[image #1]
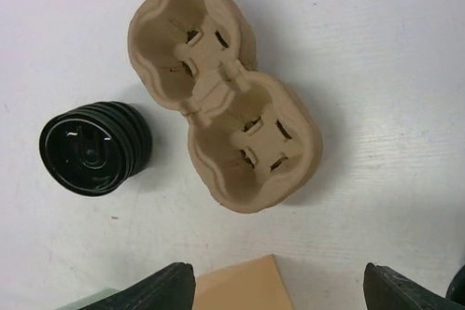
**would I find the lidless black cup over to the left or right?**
left

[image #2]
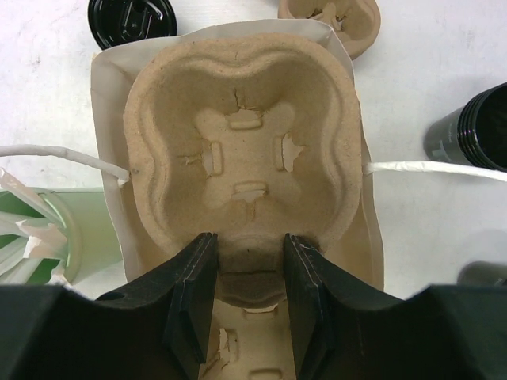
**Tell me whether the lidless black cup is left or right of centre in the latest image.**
right

